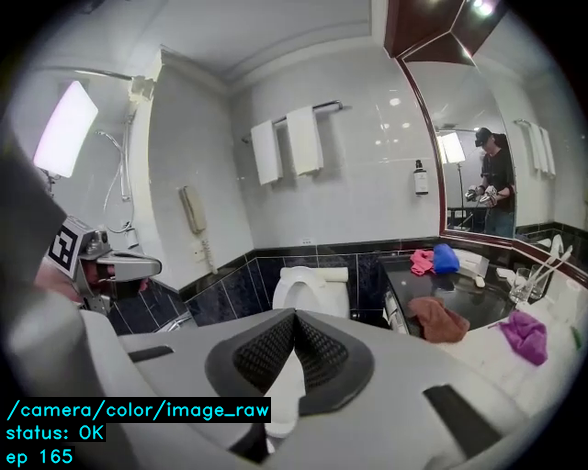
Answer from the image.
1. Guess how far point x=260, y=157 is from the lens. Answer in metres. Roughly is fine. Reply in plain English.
0.69 m.
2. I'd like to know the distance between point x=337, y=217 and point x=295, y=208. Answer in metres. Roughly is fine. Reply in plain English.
About 0.25 m.
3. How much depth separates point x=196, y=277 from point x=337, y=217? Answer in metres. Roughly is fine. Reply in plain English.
0.16 m farther.
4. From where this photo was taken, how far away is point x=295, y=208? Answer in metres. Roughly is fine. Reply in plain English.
About 0.80 m from the camera.
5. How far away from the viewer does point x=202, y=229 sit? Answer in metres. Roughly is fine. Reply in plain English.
Estimated at 0.58 m.
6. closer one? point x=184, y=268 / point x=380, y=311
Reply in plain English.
Point x=184, y=268 is closer to the camera.
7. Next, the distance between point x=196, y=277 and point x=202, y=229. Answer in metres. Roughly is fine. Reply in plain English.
About 0.23 m, straight-line.
